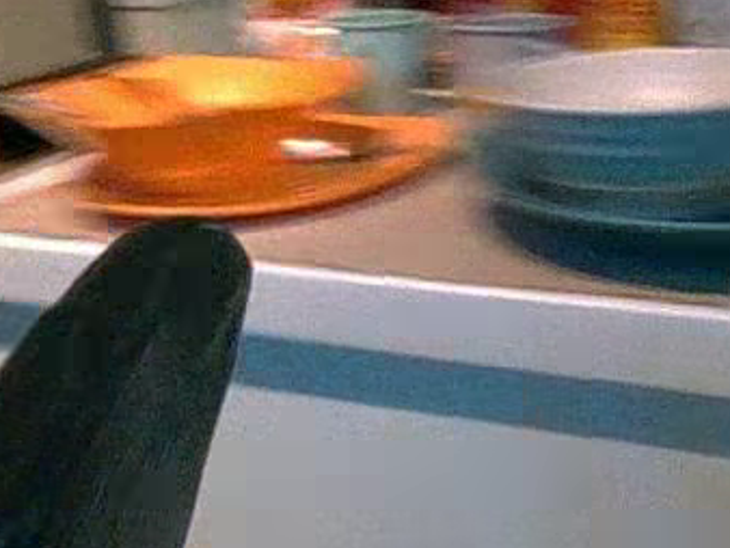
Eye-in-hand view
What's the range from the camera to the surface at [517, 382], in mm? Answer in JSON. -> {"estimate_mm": 344}
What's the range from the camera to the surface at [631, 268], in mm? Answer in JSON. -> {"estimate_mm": 327}
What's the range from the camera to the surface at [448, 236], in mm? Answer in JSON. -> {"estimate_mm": 388}
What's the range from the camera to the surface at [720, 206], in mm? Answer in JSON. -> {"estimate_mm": 338}
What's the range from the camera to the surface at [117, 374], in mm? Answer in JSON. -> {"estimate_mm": 70}
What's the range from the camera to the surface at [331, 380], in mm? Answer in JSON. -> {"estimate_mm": 394}
